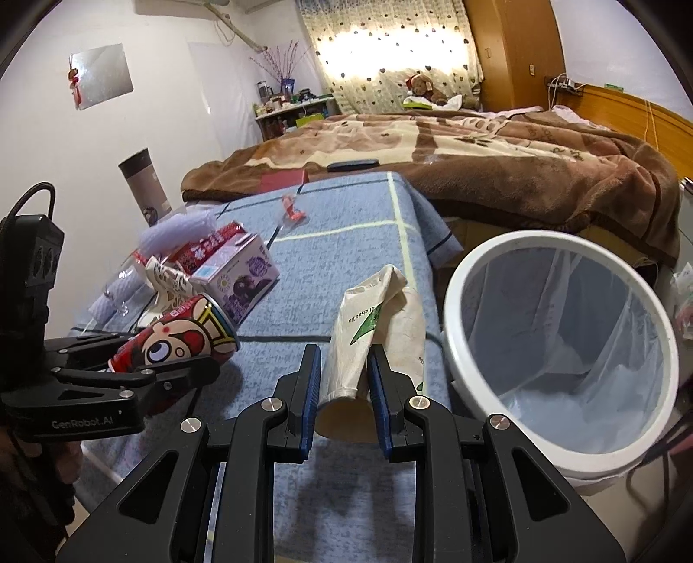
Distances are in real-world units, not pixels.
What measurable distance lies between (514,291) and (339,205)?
248 mm

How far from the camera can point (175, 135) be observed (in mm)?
1200

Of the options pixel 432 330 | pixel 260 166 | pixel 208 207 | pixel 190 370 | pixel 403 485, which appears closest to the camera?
pixel 403 485

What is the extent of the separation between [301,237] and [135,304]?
0.255 metres

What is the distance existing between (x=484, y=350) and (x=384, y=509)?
0.722ft

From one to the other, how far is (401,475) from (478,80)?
271.0cm

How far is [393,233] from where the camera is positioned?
0.885ft

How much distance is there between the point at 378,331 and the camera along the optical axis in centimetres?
11.7

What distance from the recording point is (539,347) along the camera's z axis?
259 millimetres

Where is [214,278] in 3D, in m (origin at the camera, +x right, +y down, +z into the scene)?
(-0.097, -0.008, 0.192)

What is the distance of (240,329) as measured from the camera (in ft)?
0.705

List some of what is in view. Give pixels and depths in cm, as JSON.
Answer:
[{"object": "white bin", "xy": [459, 277], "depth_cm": 19.8}, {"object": "crushed white paper cup", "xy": [372, 320], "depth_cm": 10.8}]

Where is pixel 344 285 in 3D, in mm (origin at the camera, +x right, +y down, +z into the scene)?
(5, -2, 226)

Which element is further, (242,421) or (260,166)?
(260,166)

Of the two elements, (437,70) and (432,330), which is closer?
(432,330)

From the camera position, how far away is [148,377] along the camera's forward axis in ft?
0.328

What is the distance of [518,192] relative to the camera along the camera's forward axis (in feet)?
1.528

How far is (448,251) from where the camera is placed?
460 millimetres
